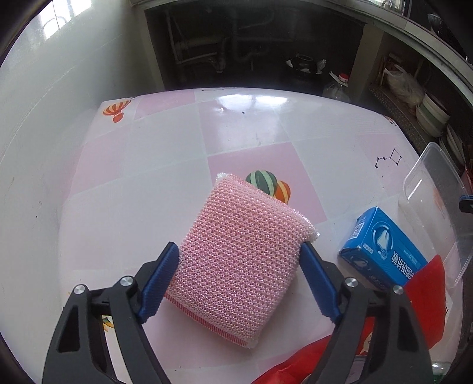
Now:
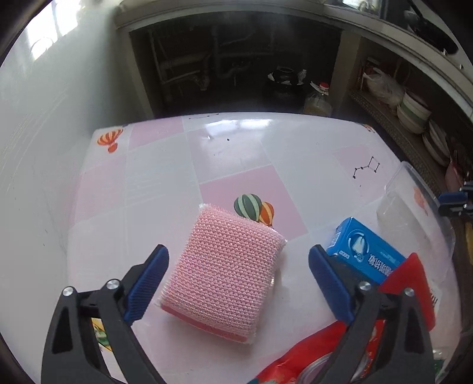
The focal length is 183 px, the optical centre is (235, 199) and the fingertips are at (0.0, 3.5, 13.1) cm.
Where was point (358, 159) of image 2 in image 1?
[380, 149]
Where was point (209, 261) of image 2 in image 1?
[217, 249]
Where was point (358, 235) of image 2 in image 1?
[383, 228]
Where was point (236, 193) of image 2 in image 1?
[249, 168]
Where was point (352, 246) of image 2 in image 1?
[377, 240]
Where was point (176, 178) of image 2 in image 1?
[183, 149]
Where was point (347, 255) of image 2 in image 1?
[371, 249]
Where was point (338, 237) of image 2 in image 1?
[361, 228]
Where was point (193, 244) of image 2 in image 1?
[202, 224]
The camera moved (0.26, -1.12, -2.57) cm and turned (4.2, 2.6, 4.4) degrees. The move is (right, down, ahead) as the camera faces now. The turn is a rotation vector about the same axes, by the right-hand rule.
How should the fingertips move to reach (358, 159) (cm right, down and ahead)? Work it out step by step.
Match in image 1: (380, 149)
Lens distortion: too large to triangulate
Depth by eye ≈ 23.8 cm
Right of the camera ≈ 19.4 cm
Down from the camera ≈ -6.3 cm
From the fingertips = (right, down, depth) - fingertips = (19.4, -6.3, 23.8) - (0.0, 3.5, 13.1) = (19.4, -9.8, 10.7) cm
Between the fingers? no
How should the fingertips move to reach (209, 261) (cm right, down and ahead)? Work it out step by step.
Match in image 1: (217, 249)
Lens distortion: small
With the camera's turn undone = (217, 249) rotated by (-4.2, -2.6, -4.4) degrees = (213, 266)
Shift in y = 266 - 261 = 5 px, too small to triangulate
Depth by eye ≈ 13.6 cm
Right of the camera ≈ -2.1 cm
Down from the camera ≈ 4.9 cm
From the fingertips = (right, down, depth) - fingertips = (-2.1, 4.9, 13.6) - (0.0, 3.5, 13.1) = (-2.1, 1.4, 0.5) cm
Between the fingers? maybe
